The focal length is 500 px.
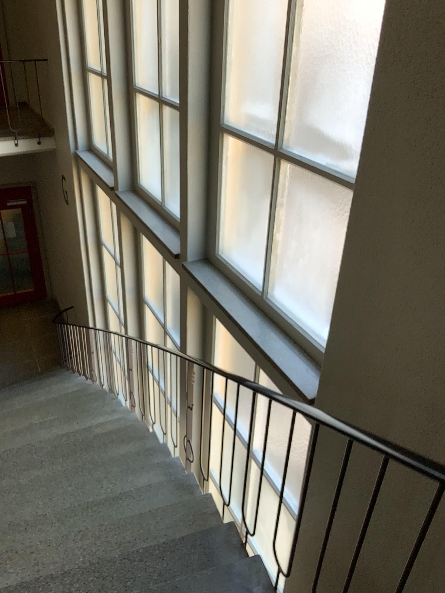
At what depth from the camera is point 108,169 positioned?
16.2 feet

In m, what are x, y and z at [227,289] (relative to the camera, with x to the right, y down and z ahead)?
(0.03, 0.00, 3.10)

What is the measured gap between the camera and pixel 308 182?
7.66 feet

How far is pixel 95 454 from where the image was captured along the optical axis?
381 centimetres

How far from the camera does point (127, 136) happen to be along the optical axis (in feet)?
14.4

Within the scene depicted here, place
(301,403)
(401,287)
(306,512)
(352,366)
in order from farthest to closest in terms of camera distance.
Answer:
(306,512), (301,403), (352,366), (401,287)

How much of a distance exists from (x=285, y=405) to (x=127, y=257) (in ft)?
10.5

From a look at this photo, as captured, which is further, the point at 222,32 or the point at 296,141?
the point at 222,32

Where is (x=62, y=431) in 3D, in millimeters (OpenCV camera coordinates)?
(-1459, 1293, 4555)

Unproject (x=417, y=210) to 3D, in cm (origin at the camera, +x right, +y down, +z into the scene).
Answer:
(56, -23, 142)

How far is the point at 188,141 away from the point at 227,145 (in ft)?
0.82

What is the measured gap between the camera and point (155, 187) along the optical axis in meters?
4.10

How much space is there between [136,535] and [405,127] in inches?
88.7

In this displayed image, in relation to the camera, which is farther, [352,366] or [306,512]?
[306,512]

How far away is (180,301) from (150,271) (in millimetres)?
845

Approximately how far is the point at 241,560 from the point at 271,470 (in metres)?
0.40

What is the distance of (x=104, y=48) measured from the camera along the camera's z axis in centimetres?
439

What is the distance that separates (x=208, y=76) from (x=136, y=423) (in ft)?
10.0

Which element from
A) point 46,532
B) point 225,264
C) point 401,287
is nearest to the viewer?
point 401,287

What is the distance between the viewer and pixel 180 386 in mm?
3896

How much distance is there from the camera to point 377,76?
57.9 inches

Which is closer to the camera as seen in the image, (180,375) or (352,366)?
(352,366)

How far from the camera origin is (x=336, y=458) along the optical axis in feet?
6.87
